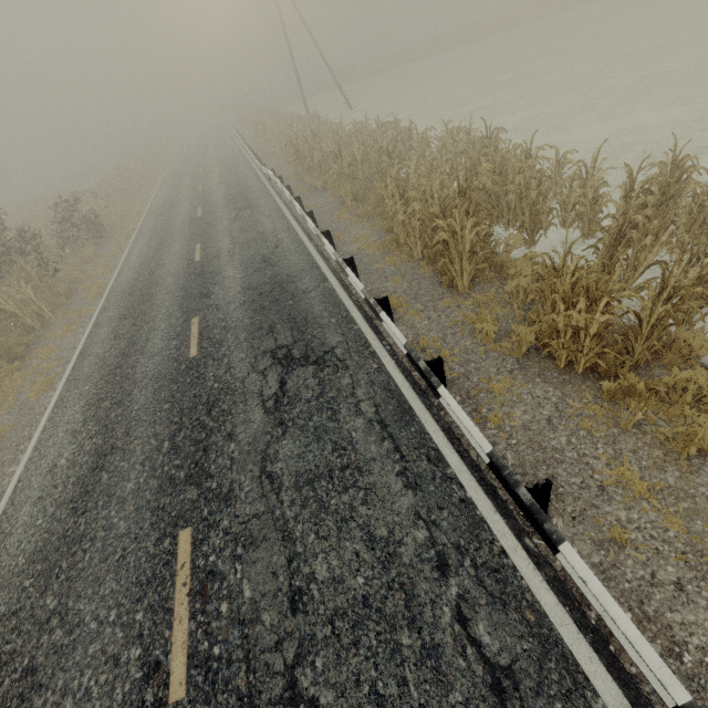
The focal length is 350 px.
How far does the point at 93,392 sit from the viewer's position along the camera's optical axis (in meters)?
8.06

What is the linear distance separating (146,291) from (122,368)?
13.9 ft

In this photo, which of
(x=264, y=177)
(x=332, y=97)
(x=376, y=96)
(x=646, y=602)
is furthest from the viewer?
(x=332, y=97)

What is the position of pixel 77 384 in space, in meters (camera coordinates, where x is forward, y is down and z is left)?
(8.57, 0.74, 6.68)

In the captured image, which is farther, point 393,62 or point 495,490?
point 393,62

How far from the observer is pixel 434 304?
7.35 m

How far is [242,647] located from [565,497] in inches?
151

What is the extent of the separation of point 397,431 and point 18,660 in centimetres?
529

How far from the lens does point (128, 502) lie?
5.38 m

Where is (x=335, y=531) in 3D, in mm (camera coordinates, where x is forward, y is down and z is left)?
(4238, 2126, 219)

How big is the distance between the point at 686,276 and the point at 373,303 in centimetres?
476

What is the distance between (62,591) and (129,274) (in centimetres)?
1175

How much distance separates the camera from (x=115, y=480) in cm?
580

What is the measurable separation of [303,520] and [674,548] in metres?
3.90

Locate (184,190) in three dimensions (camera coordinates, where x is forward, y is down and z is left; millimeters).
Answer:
(22531, -10385, 10808)

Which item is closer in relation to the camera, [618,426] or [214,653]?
[214,653]

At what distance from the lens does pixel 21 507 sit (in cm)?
607

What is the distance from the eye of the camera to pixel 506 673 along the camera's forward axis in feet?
9.91

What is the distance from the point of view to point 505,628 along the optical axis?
324cm

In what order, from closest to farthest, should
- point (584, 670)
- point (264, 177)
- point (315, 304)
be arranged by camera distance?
1. point (584, 670)
2. point (315, 304)
3. point (264, 177)

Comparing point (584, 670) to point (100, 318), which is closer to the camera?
point (584, 670)
